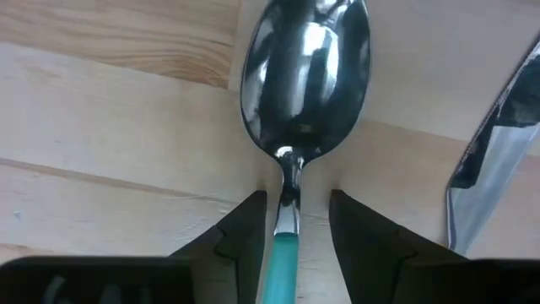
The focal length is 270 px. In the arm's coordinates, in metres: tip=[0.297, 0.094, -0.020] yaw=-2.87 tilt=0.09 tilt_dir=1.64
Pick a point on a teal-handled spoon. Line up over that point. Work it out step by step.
Teal-handled spoon: at (304, 76)
Spot straight below the gripper: (298, 200)
Offset right in the picture ≈ -0.001 m
Offset up in the picture ≈ 0.050 m
Picture right, in the arm's axes = (cos(yaw), sin(yaw)) = (cos(-2.87), sin(-2.87)) = (-0.963, -0.268)
Picture up, in the arm's axes = (-sin(yaw), cos(yaw)) = (0.268, -0.963)
Move = offset right × picture right + offset up × picture up = -0.001 × (-0.963, -0.268) + 0.050 × (0.268, -0.963) = (0.014, -0.048) m
Target = tip + move = (0.297, 0.094) + (0.014, -0.048) = (0.311, 0.046) m
Length of the move = √(0.014² + (-0.048)²) = 0.050 m
Lined up already (within 0.02 m)? 0.050 ≥ 0.02, so no
